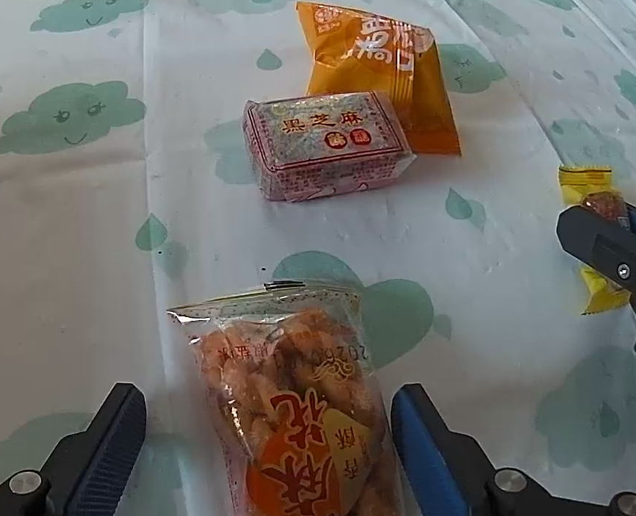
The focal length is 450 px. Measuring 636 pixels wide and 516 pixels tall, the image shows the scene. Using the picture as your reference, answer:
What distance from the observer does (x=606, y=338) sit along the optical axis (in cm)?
15.2

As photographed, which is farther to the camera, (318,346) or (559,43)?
(559,43)

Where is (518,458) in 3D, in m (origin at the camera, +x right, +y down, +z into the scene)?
(0.066, 0.063, 0.126)

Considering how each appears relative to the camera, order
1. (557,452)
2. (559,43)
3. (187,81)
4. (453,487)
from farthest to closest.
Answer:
(559,43)
(187,81)
(557,452)
(453,487)

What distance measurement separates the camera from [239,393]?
104mm

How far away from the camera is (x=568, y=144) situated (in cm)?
20.2

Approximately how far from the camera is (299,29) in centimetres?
21.0

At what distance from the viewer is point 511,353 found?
0.143 meters

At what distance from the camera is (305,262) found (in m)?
0.147

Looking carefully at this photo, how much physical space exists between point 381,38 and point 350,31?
0.042ft

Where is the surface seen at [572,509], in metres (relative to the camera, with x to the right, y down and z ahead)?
(0.053, 0.049, 0.071)

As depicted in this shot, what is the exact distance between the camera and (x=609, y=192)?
0.512 ft

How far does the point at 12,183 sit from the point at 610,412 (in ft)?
0.803

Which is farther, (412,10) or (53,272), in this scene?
(412,10)

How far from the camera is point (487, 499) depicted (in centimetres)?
7.3

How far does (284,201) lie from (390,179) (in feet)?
0.126

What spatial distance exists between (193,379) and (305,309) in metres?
0.038

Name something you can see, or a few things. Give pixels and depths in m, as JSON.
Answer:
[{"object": "orange pouch", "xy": [381, 70], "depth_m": 0.162}, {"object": "pink wrapped block", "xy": [324, 142], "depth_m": 0.141}]
